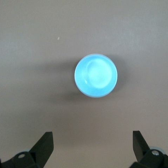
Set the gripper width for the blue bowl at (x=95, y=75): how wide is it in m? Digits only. 0.126
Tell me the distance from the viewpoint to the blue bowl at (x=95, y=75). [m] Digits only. 0.424
